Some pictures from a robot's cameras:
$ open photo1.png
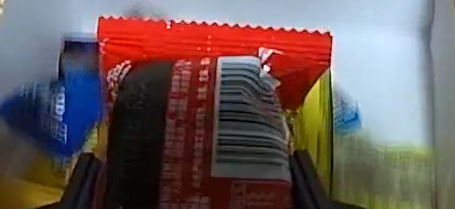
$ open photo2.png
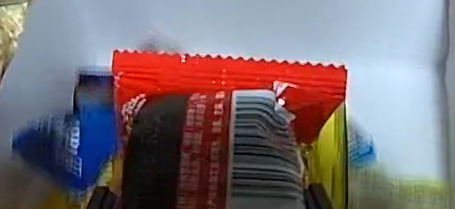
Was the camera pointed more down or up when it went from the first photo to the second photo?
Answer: Up.
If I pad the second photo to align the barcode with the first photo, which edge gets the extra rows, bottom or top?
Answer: Bottom.
